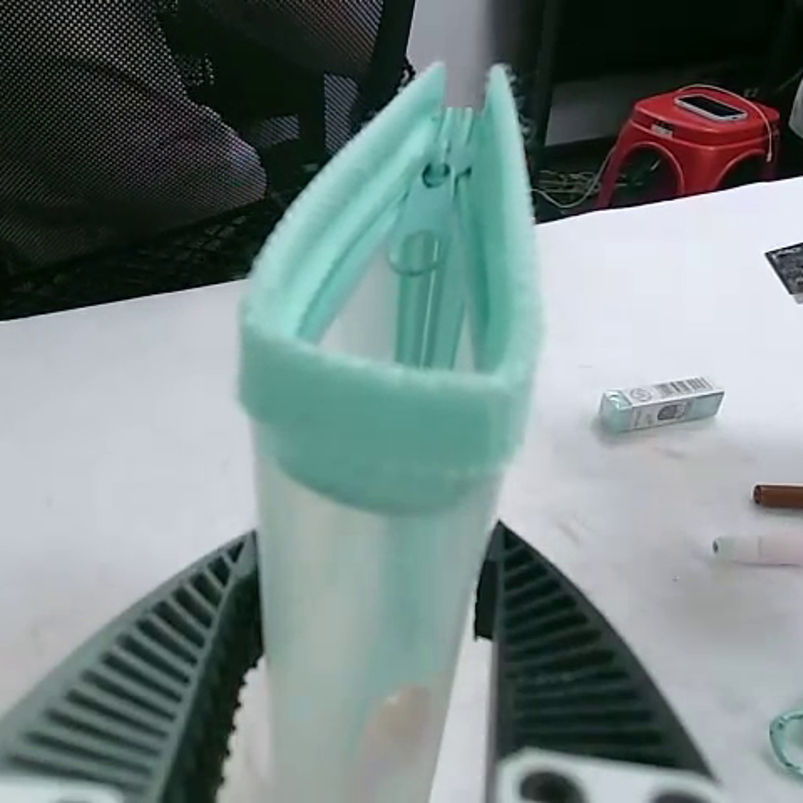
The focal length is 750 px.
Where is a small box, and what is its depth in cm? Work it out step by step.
Pixel: (685, 400)
Endpoints: (658, 383), (664, 424)
Size in pixels = √((664 − 658)² + (424 − 383)²) = 41 px
Real size ≈ 2.1 cm
Depth = focal length × real size / size in pixels = 750 × 2.1 / 41 = 38.4 cm
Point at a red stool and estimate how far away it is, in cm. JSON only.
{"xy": [700, 146], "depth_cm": 134.1}
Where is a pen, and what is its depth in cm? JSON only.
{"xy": [797, 497], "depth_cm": 32.8}
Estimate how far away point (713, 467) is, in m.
0.35
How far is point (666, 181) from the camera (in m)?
1.45
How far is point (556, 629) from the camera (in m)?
0.10
